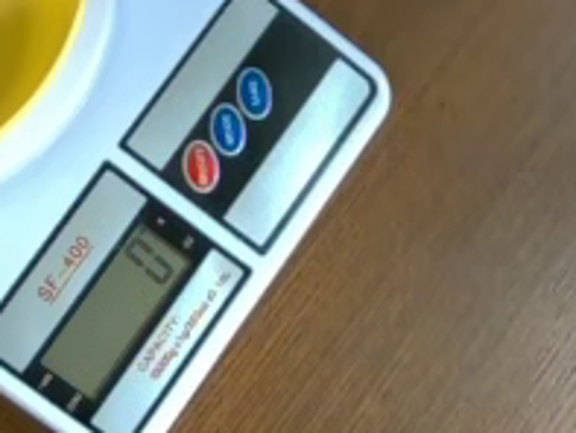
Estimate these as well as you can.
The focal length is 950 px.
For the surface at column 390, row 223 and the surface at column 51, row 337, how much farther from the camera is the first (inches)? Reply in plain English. Behind the surface at column 51, row 337, at a greater camera distance, sits the surface at column 390, row 223, by 2.1 inches.
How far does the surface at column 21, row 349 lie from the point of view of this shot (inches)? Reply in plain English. Relative to the camera, the surface at column 21, row 349 sits at a depth of 10.5 inches.
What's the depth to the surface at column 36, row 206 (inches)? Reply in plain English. The distance from the camera to the surface at column 36, row 206 comes out to 10.9 inches.
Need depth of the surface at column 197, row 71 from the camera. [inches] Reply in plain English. The surface at column 197, row 71 has a depth from the camera of 11.7 inches.
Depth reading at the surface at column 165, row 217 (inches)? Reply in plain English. The surface at column 165, row 217 lies at roughly 11.3 inches from the camera.
